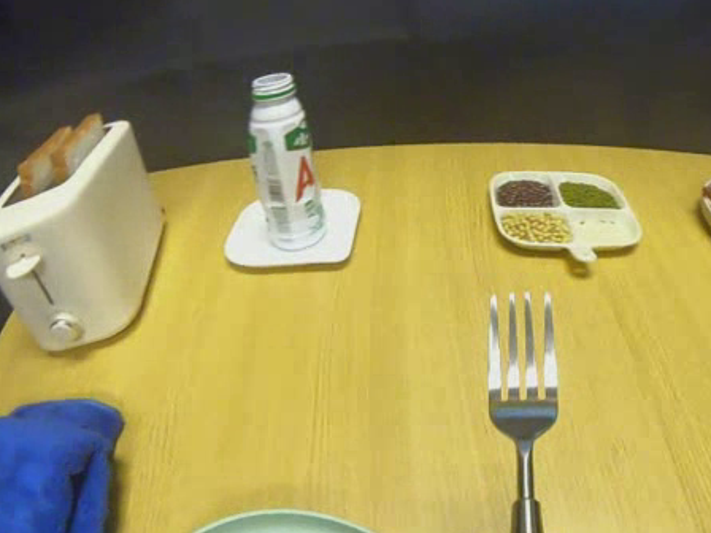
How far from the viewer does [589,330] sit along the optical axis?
1.312 feet

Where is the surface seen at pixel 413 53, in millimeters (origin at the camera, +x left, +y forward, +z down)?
(-48, 601, -313)

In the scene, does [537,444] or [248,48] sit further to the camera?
[248,48]

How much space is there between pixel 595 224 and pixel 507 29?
31.5 cm

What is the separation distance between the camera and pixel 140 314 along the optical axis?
0.471 m

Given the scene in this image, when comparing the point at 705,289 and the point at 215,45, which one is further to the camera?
the point at 215,45

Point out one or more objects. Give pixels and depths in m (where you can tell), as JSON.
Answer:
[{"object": "bottle", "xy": [284, 162], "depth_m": 0.446}, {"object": "metal fork", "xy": [522, 376]}, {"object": "white toaster", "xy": [70, 237]}, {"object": "folded blue cloth", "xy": [27, 508]}]

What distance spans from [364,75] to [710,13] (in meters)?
0.462

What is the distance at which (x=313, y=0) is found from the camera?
549mm

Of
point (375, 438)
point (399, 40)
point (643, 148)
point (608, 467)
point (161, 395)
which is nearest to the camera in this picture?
point (608, 467)

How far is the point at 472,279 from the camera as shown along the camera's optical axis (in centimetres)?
47.1

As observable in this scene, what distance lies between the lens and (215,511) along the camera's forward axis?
30.2 centimetres

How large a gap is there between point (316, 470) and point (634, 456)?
0.224 metres

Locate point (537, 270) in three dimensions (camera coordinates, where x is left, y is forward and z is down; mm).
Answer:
(-175, 475, 3)

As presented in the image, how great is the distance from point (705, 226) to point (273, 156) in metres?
0.504

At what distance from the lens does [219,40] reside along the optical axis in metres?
0.588

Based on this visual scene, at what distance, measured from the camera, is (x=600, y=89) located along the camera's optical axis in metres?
0.613

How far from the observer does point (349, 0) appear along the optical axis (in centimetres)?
54.8
